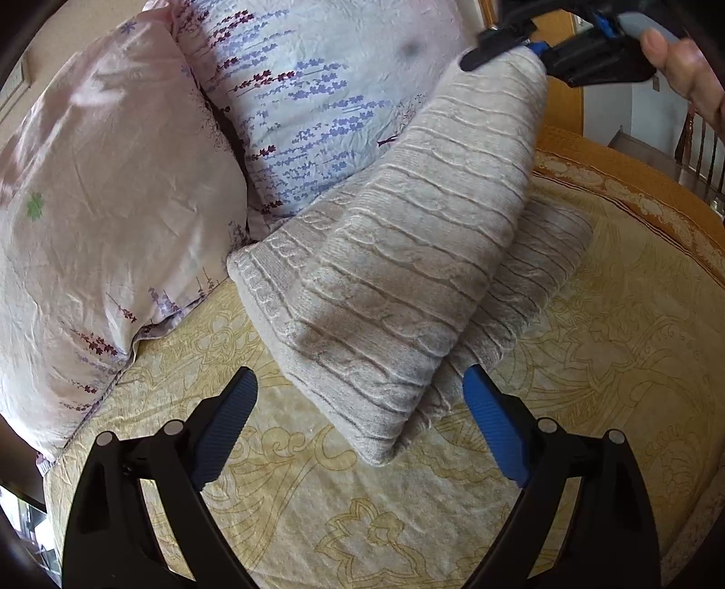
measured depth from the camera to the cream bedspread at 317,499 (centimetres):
12.0
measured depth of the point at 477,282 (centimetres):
12.8
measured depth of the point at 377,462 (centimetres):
11.5
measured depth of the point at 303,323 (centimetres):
13.9
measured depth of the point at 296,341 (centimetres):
13.5
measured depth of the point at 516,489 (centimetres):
9.6
